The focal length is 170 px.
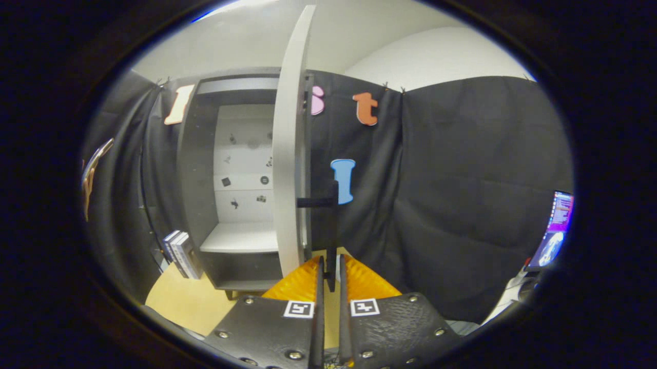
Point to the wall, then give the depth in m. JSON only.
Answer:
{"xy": [462, 195], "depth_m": 0.754}

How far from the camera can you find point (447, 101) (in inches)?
29.78

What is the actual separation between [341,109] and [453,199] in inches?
39.22

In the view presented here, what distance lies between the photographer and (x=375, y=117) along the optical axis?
3.808 feet

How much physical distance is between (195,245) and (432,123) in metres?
1.43

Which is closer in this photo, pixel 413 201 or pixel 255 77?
pixel 255 77

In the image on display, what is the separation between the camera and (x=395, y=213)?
1308 millimetres

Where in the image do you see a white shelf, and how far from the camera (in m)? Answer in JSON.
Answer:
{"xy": [238, 238], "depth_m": 0.521}

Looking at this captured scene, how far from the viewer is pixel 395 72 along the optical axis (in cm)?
120.6

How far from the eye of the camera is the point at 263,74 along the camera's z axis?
0.38 m

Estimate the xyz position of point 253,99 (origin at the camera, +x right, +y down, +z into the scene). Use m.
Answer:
(-0.321, -0.423, 0.527)

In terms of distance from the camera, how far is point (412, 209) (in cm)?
113.8

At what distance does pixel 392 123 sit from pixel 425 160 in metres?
0.45

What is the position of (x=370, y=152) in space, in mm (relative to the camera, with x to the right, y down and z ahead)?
(281, -331, 1217)

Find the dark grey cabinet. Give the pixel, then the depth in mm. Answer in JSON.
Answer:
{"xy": [197, 169], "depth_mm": 443}

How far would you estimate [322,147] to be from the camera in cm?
104.8

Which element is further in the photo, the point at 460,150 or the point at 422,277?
the point at 422,277

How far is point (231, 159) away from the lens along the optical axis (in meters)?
0.63

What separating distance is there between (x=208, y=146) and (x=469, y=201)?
1304mm

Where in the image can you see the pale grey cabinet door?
[288, 154]

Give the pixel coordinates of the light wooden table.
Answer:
(179, 302)

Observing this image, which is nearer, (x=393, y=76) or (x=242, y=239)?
(x=242, y=239)
